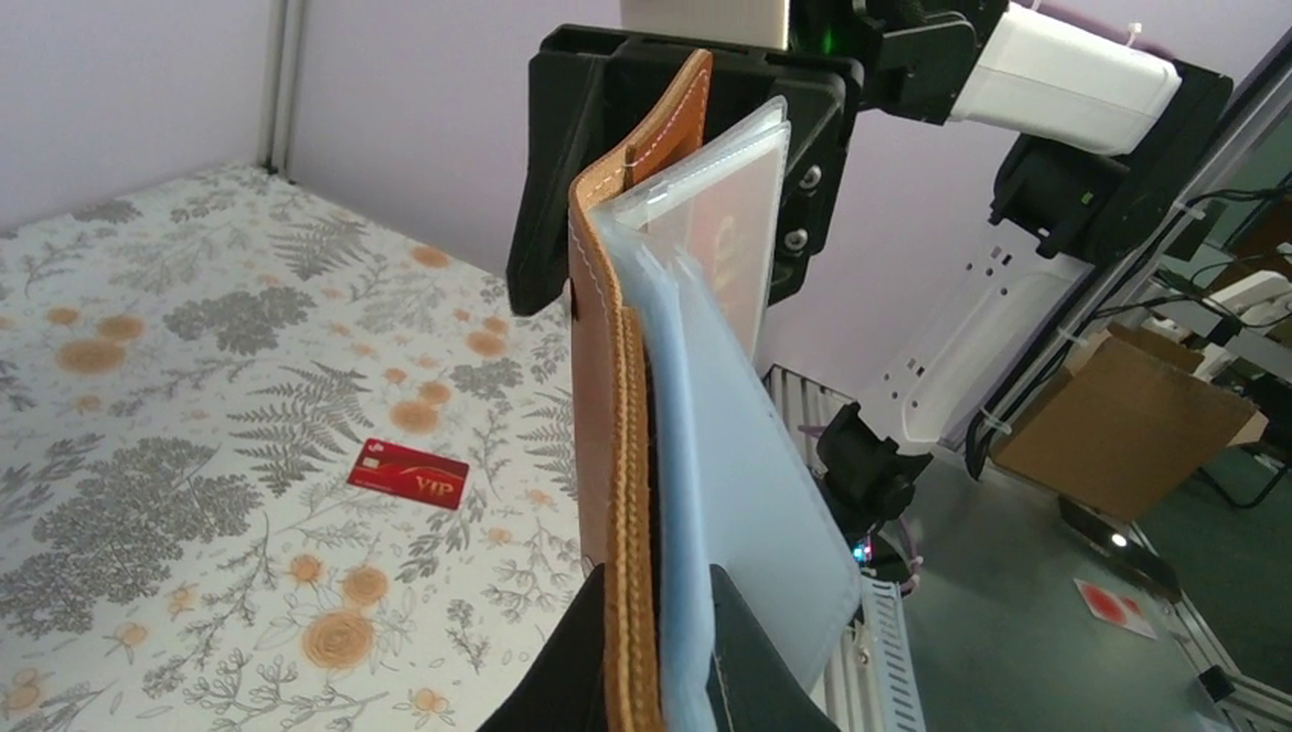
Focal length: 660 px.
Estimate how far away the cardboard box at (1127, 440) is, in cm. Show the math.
Physical size: about 24.0 cm
Endpoints: (1079, 501), (1195, 358)
Size in pixels = sqrt((1195 - 1079)^2 + (501 - 358)^2) = 184 px
Distance from the camera = focal length * physical size / size in pixels = 660 * 24.0 / 184 = 86.1 cm
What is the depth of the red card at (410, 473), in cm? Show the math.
Physical size: about 8.3 cm
Endpoints: (359, 460), (464, 487)
Size in pixels = sqrt((464 - 359)^2 + (487 - 460)^2) = 108 px
Distance from the camera = focal length * physical size / size in pixels = 660 * 8.3 / 108 = 50.7 cm
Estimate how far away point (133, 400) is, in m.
0.479
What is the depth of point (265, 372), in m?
0.550
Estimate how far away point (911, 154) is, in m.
0.763
